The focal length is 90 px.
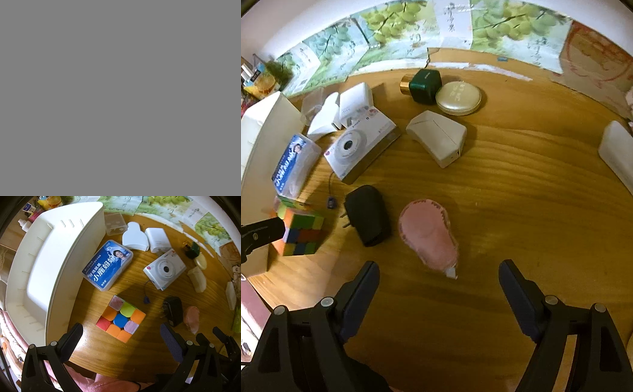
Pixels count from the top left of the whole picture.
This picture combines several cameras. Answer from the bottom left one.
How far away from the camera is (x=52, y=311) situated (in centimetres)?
11.1

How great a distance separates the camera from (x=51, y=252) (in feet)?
0.604

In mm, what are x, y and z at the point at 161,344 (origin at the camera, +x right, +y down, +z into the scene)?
(95, 109, 178)

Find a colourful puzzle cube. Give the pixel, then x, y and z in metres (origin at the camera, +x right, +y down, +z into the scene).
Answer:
(121,318), at (0.000, 0.031, 0.127)

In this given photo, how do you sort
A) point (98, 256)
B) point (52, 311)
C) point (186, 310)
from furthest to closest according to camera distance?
point (186, 310) → point (98, 256) → point (52, 311)

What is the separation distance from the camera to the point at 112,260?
0.148m

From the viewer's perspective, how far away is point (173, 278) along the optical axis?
0.158m

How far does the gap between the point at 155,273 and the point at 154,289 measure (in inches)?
1.37

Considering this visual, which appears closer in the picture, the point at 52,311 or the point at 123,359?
the point at 52,311

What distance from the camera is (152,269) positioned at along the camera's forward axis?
160mm

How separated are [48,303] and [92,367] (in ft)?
0.665

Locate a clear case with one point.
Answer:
(115, 224)

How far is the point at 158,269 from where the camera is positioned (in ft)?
0.514

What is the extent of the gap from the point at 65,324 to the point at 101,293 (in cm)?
10.5

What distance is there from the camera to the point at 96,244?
0.165 m

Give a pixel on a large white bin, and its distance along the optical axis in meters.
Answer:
(49,268), 0.184 meters

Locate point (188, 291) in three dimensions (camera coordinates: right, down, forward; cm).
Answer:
(15.9, -1.3, 17.8)

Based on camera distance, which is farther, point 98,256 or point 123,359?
point 123,359

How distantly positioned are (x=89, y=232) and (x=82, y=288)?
0.112 m

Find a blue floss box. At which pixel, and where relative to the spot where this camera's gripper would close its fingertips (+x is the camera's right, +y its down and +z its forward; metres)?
(107,265), offset (-0.022, -0.087, 0.017)

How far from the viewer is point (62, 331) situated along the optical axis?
0.521ft
